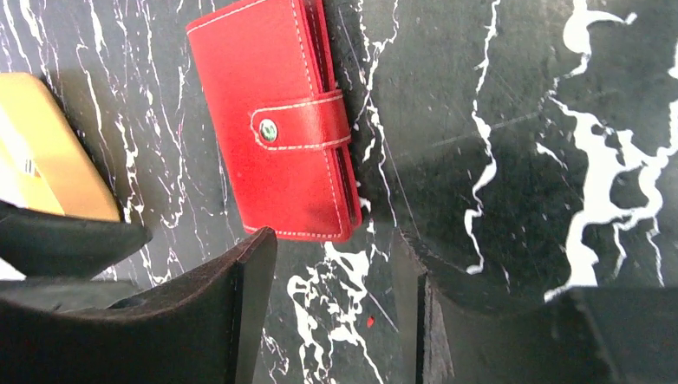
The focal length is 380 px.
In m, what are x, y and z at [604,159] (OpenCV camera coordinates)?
(0.080, -0.010, 0.109)

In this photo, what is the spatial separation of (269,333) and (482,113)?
211 mm

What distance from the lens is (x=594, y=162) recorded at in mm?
111

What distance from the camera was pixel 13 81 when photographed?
341 millimetres

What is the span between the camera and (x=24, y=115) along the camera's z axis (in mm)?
331

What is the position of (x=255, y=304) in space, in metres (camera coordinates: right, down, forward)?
(-0.024, 0.033, 0.110)

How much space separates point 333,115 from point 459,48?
0.052m

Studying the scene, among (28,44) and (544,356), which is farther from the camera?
(28,44)

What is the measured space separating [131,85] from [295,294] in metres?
0.186

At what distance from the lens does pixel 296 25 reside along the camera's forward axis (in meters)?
0.138

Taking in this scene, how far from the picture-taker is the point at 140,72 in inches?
10.02

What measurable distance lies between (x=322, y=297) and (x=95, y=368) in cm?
17.3

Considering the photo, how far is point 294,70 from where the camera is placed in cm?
14.4

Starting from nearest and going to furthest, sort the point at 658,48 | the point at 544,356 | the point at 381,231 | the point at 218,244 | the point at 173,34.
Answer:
the point at 544,356 → the point at 658,48 → the point at 381,231 → the point at 173,34 → the point at 218,244

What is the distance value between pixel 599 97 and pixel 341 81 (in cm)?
9.3

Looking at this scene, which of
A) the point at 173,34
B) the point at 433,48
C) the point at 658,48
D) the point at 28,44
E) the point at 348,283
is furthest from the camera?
the point at 28,44

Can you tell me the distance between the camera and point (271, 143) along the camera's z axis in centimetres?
16.3

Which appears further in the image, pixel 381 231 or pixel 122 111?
pixel 122 111

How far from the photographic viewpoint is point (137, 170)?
30.6 centimetres

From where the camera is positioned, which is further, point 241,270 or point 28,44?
point 28,44

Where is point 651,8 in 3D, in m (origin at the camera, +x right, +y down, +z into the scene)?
(0.080, -0.047, 0.092)

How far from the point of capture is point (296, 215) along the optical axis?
0.172m
